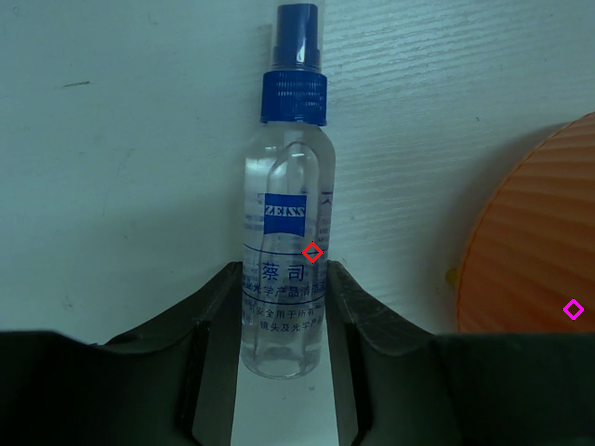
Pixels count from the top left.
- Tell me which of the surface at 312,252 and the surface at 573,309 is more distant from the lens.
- The surface at 312,252
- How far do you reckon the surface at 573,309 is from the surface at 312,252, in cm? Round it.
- 7 cm
